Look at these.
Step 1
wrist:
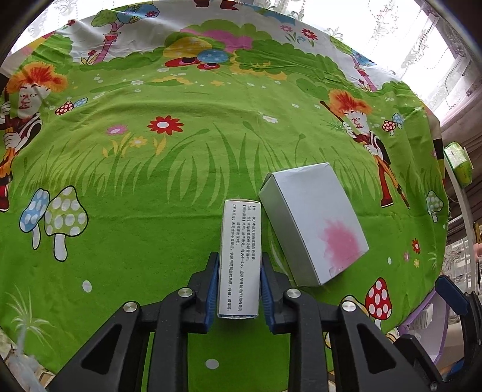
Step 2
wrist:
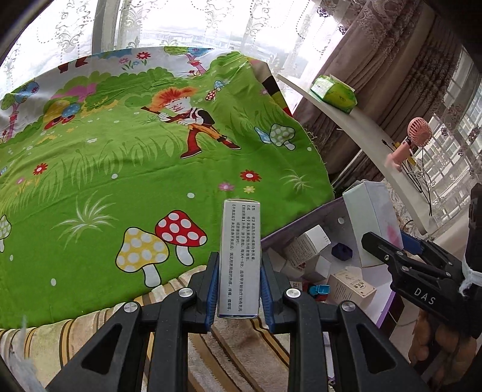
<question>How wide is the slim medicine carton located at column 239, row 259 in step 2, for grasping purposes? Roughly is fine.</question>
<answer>Something like 1 inch.</answer>
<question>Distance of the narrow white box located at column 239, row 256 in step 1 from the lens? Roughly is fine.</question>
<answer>4 inches from the camera.</answer>
